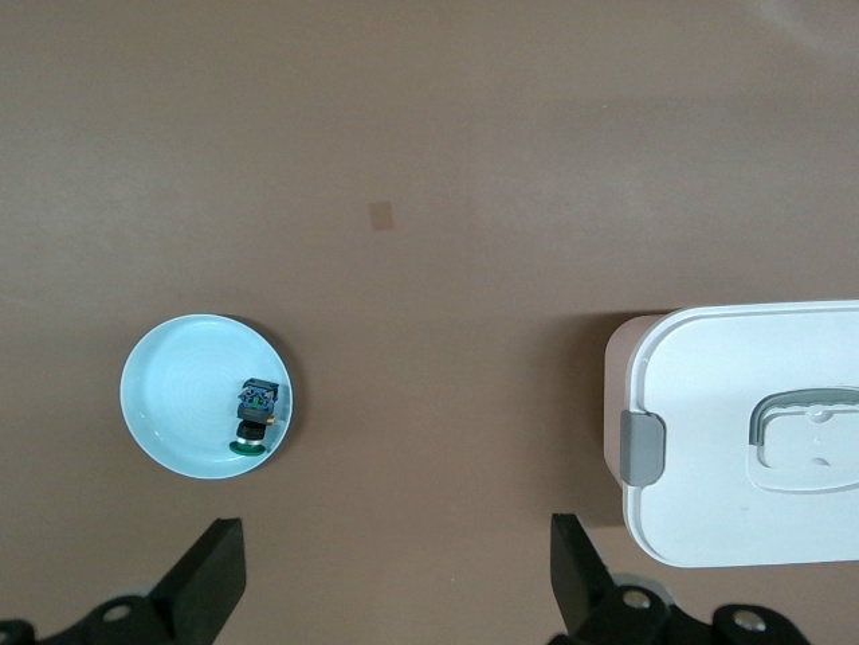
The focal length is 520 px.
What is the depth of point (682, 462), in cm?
44.2
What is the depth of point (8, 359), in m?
0.563
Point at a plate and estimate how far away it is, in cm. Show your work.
Position in the image: (185, 370)
Edge pixels: (121, 397), (291, 397)
Size in pixels = 291 - 121 = 170 px
True size: about 18.2 cm
Distance from the camera = focal length * true size / size in pixels = 520 * 18.2 / 170 = 55.7 cm
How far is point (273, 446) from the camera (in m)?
0.566
